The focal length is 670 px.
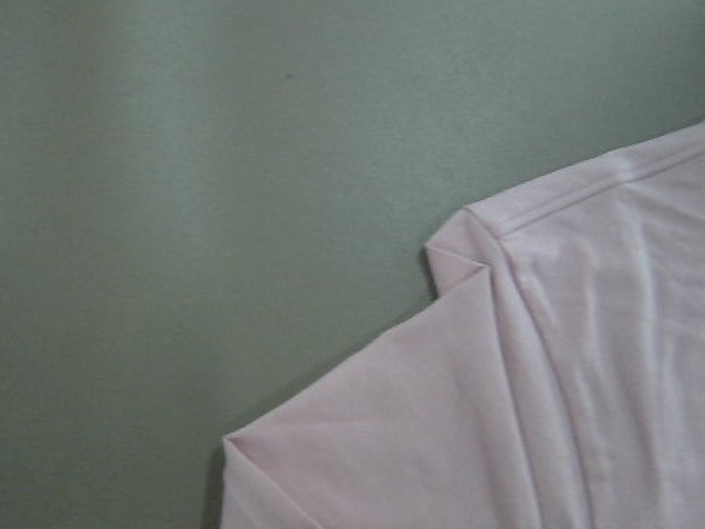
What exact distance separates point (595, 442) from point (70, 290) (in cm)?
18.0

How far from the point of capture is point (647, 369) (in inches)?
9.65

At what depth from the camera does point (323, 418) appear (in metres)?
0.209

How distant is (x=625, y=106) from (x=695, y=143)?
0.110ft

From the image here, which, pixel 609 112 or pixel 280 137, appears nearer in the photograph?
pixel 280 137

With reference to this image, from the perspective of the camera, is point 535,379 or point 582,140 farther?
point 582,140

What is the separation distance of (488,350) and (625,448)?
0.185 ft

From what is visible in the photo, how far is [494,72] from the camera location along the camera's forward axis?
0.283 metres

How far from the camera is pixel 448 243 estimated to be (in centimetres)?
24.5

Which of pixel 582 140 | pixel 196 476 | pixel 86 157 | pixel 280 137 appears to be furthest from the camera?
pixel 582 140

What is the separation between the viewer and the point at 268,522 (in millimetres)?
188

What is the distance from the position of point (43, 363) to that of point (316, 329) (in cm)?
8.5

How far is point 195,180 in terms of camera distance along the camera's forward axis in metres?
0.230

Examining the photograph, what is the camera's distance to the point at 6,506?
0.178 metres

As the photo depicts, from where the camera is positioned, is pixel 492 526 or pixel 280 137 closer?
pixel 492 526

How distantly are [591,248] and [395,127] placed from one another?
88 mm

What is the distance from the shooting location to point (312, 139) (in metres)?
0.249

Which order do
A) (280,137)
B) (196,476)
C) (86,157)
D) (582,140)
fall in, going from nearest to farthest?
(196,476), (86,157), (280,137), (582,140)

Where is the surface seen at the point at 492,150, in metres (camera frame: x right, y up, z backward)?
(0.055, 0.045, -0.268)

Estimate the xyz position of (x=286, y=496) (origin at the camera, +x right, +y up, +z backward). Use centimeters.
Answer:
(-1.9, -6.8, -19.3)

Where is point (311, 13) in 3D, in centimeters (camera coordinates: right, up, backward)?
(-1.7, 10.2, -27.1)

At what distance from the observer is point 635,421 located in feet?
0.775

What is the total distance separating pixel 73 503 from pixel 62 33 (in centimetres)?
16.5
